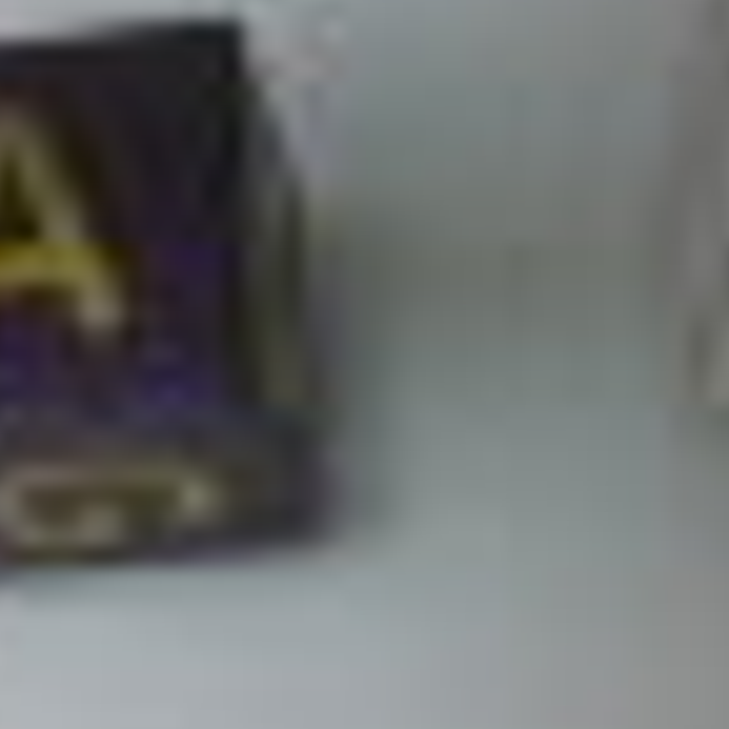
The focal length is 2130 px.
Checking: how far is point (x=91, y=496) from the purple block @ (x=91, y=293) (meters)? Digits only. 0.022
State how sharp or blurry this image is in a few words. Very blurry and low resolution.
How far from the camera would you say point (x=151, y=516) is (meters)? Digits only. 0.196
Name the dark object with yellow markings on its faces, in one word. Block
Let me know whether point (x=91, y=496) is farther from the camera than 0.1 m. Yes.
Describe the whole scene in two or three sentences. A dark, purplish block with yellow markings, including a letter A, sits at the left on a plain pale grey surface. Part of another pale object with a small ring-like mark shows at the right edge. The rest of the surface is mostly bare.
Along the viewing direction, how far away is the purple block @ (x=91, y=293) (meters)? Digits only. 0.177
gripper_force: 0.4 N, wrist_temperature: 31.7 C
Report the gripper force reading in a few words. 0.4 N
